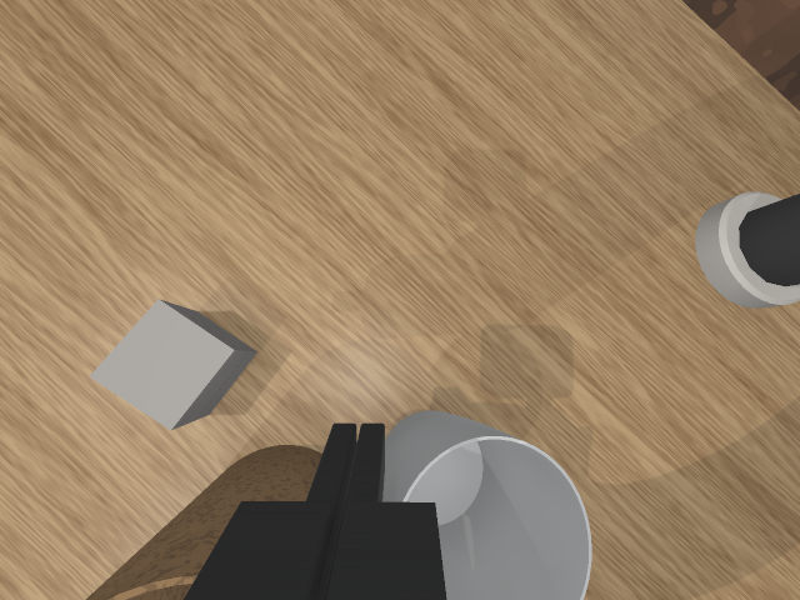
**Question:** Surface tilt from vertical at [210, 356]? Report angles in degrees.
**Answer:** 90

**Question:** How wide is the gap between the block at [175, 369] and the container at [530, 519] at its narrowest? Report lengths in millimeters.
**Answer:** 90

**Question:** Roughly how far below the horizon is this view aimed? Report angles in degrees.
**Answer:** 77

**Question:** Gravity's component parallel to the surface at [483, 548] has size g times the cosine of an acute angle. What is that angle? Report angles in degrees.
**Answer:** 3

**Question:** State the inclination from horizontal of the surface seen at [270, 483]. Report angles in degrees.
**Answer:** 90

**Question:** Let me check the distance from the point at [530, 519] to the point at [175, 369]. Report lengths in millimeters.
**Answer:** 177

